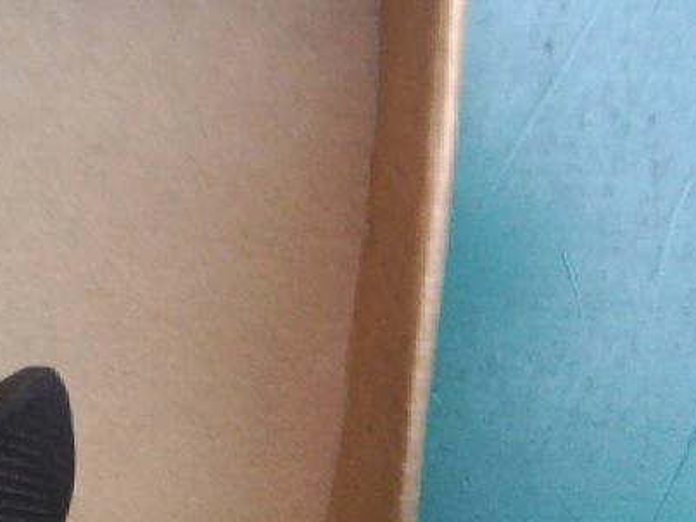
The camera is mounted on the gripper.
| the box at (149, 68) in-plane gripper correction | 60 mm to the left / 31 mm up |
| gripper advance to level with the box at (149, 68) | 106 mm |
